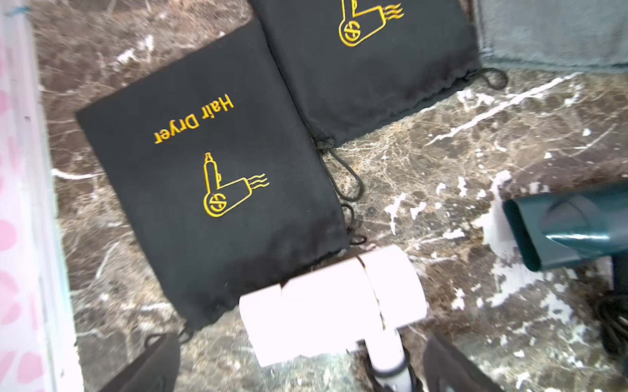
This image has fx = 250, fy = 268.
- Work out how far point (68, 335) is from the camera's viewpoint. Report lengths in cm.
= 25.2
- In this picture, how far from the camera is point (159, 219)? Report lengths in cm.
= 25.9
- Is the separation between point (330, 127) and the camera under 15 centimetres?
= no
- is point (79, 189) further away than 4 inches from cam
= yes
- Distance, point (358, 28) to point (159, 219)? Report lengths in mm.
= 287
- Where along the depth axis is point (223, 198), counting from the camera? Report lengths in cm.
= 26.7
